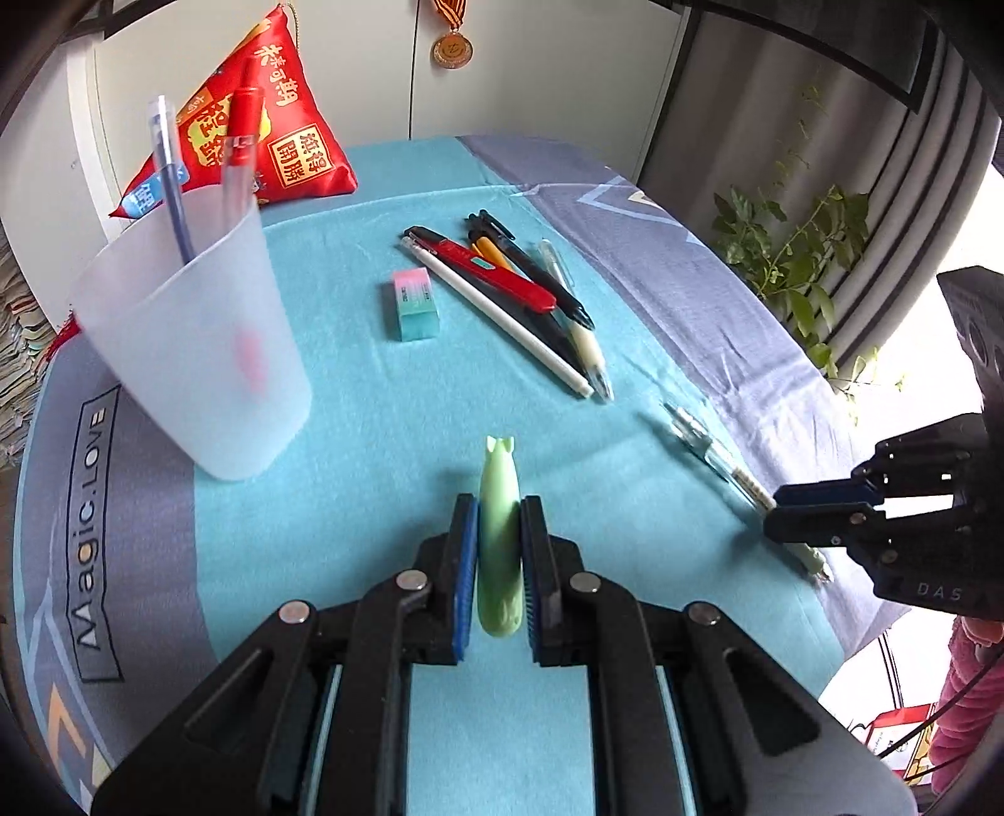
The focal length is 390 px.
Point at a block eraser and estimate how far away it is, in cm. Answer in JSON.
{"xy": [411, 305], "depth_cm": 18.3}
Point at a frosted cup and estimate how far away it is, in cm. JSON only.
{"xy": [189, 339], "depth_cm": 7.7}
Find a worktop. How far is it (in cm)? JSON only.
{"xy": [389, 440], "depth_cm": 15.2}
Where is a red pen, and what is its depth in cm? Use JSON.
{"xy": [242, 139], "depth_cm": 6.2}
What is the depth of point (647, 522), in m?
0.145
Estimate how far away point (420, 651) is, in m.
0.065
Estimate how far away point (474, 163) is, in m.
0.325
